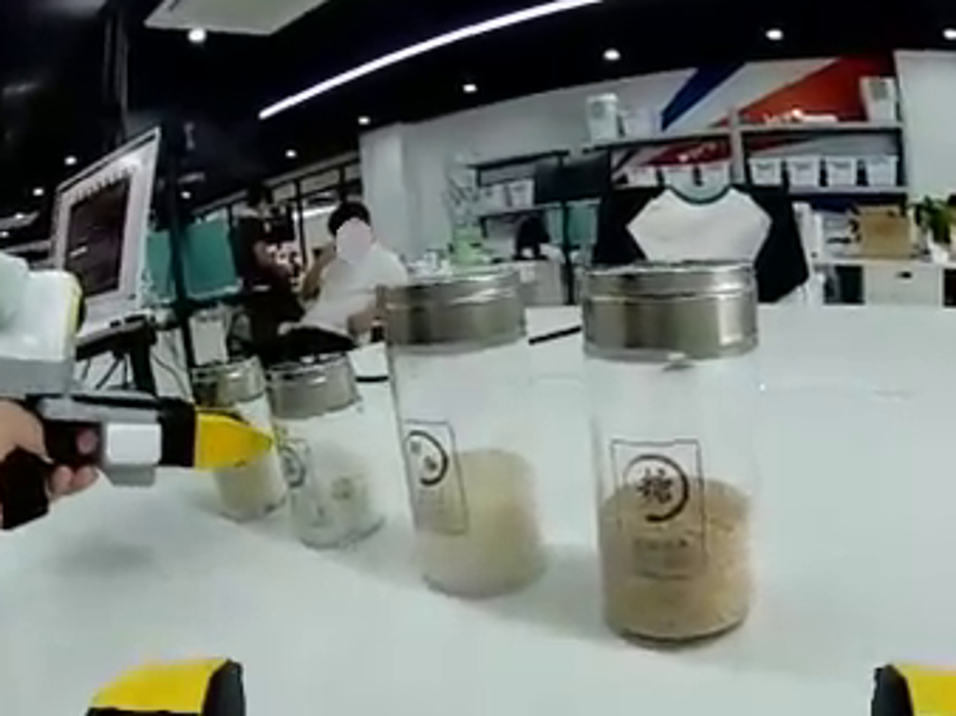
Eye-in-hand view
open gripper how much for the ribbed steel cap seen at <640, 307>, in mm?
24 mm
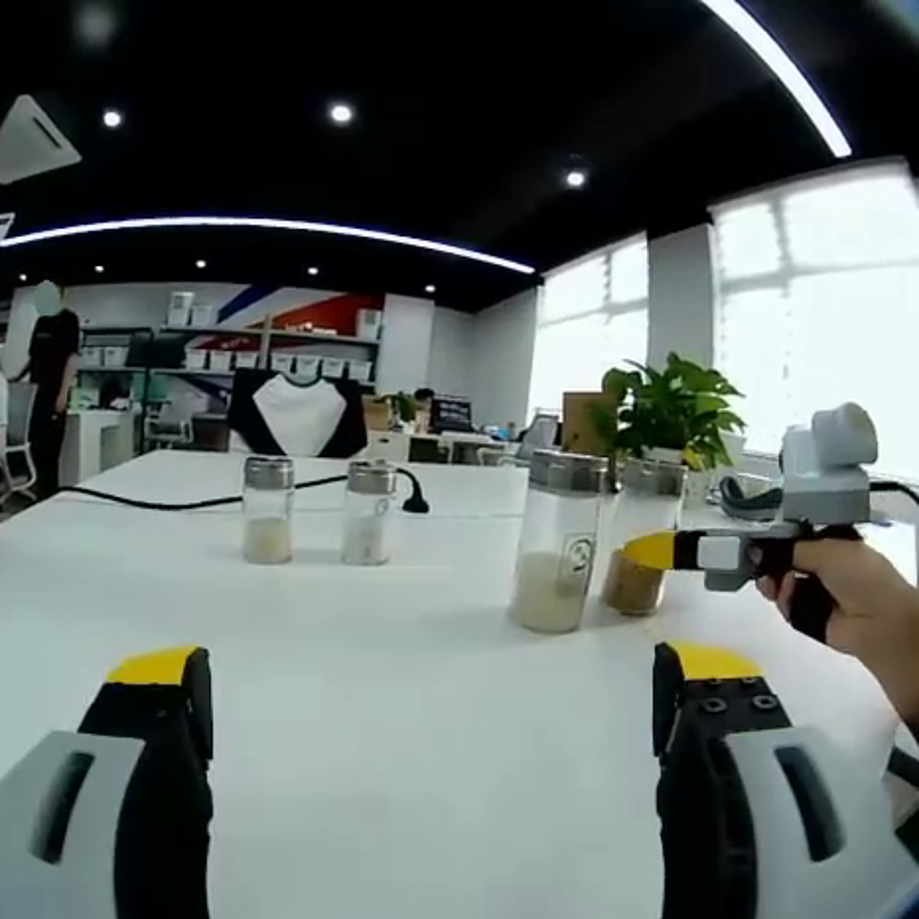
open gripper how much for the jar seen at <565, 482>, in mm?
49 mm
